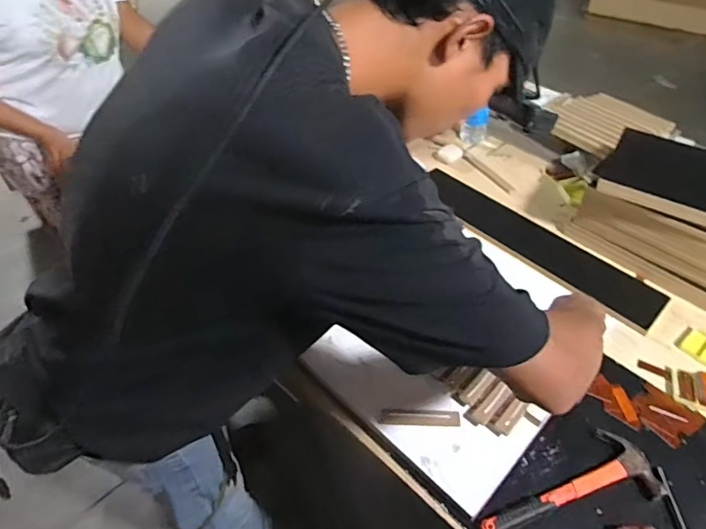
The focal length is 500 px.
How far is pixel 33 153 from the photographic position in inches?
49.43

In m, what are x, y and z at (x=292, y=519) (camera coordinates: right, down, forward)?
(-0.150, 0.656, 1.372)

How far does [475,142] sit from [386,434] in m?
0.85

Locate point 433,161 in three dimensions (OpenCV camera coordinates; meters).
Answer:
(0.200, -0.255, 1.203)

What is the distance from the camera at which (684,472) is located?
0.68 m

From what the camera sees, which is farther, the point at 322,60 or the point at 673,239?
the point at 673,239

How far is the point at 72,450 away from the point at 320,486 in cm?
85.1

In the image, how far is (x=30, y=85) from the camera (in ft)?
3.80

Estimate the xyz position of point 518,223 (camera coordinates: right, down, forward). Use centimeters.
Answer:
(36.7, -9.2, 107.5)

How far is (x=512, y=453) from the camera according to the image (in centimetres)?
68.1

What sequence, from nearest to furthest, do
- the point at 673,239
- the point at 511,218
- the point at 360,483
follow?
the point at 673,239 → the point at 511,218 → the point at 360,483

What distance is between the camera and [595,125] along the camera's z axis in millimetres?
1235

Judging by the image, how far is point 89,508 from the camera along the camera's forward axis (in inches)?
55.39

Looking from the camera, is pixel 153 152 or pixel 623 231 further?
pixel 623 231

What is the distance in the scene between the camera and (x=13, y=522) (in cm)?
135.0

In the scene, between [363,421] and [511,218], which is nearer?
[363,421]

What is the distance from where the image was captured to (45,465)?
27.10 inches

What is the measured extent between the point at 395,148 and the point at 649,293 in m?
0.74

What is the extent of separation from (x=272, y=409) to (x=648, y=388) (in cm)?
96.4

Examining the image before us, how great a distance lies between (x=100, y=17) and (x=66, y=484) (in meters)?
1.17

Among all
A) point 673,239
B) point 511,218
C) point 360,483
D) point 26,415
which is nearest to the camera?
point 26,415

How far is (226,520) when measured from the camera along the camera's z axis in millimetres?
1005

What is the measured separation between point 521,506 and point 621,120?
1.03m
